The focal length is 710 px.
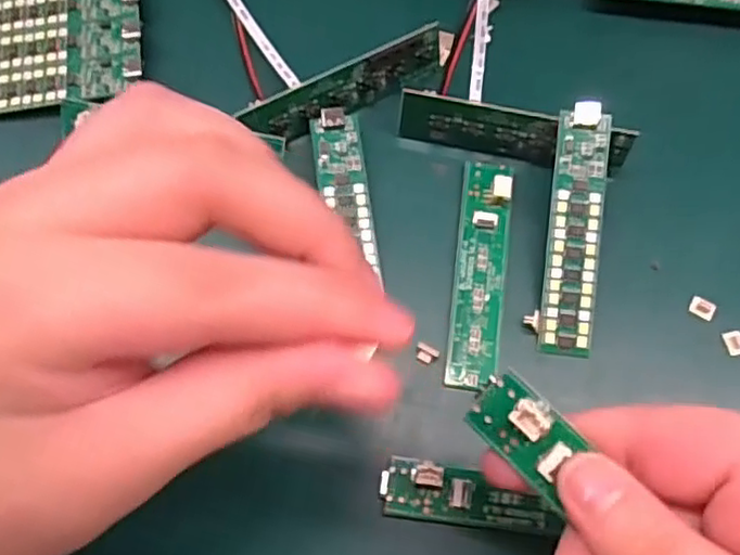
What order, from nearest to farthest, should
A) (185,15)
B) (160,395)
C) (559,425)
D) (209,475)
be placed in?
(160,395) < (559,425) < (209,475) < (185,15)

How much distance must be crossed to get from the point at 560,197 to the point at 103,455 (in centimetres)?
17.2

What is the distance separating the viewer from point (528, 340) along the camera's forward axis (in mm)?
242

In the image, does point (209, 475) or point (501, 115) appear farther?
point (501, 115)

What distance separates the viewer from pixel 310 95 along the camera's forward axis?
25.6 centimetres

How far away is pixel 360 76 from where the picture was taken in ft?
0.85

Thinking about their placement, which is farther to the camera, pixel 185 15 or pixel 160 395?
pixel 185 15

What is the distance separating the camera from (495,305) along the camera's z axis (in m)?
0.24

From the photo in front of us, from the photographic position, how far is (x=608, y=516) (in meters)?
0.15

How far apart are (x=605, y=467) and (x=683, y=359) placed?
0.10 m

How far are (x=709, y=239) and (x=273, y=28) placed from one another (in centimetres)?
18.1

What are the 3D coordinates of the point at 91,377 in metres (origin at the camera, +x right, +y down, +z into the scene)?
(-0.050, 0.018, 0.126)

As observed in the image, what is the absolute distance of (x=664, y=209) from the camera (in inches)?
10.33

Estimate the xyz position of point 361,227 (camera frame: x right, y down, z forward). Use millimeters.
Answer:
(-3, -18, 250)

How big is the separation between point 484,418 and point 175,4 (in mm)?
206

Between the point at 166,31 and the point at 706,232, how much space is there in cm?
21.8

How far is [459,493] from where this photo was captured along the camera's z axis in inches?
8.67

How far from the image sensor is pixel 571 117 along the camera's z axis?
0.799 ft

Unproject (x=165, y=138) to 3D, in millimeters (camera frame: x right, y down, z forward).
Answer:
(-40, -27, 139)

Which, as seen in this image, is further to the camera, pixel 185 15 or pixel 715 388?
pixel 185 15

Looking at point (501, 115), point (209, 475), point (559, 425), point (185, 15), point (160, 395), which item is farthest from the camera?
point (185, 15)

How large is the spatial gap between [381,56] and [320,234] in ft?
0.45

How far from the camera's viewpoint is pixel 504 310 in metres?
0.24
